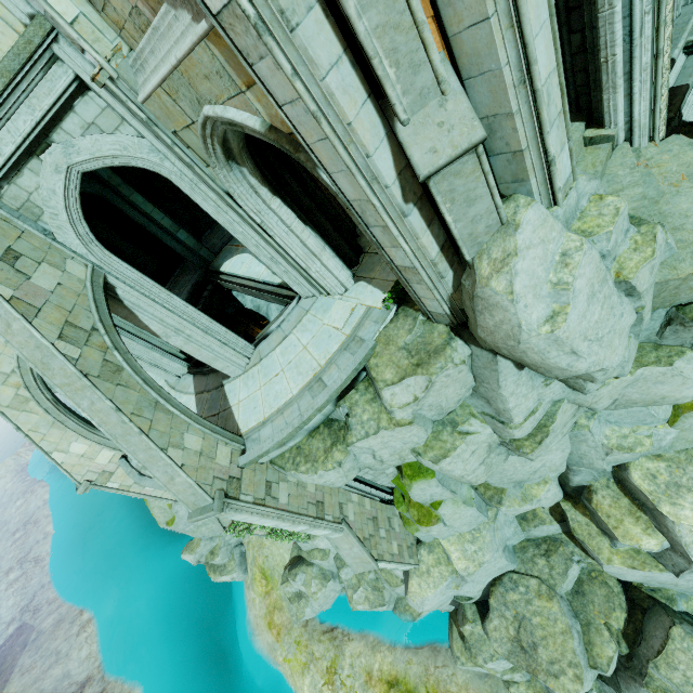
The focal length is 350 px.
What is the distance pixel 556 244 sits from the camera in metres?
4.75

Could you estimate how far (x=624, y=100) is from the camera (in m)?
6.69

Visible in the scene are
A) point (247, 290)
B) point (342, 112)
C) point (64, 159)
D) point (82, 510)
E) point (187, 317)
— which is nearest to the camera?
point (342, 112)

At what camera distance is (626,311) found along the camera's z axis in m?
5.38

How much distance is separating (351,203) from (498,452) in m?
7.11

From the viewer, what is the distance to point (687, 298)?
6.09 m

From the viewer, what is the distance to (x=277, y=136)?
4.65 m

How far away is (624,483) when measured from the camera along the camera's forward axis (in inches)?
395

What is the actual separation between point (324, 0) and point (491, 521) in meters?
14.8

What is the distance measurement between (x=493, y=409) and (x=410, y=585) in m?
10.4

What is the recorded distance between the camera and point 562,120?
437cm

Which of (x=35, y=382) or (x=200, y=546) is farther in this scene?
(x=200, y=546)

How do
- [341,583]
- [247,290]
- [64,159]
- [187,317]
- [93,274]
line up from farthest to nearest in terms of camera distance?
[341,583] > [247,290] > [187,317] > [93,274] > [64,159]

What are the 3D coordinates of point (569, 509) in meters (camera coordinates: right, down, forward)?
(7.62, 5.58, 11.86)

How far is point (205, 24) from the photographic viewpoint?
3.69 metres

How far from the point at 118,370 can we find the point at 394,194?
6226mm

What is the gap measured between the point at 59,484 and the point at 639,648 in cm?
6854

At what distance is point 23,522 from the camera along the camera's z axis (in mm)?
48812

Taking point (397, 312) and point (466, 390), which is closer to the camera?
point (466, 390)

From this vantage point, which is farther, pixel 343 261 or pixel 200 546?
pixel 200 546

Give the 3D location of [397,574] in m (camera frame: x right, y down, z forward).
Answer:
(2.52, 11.15, 16.95)

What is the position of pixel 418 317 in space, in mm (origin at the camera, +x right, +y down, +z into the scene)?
(1568, -625, 7547)

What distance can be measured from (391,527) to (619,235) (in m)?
12.1
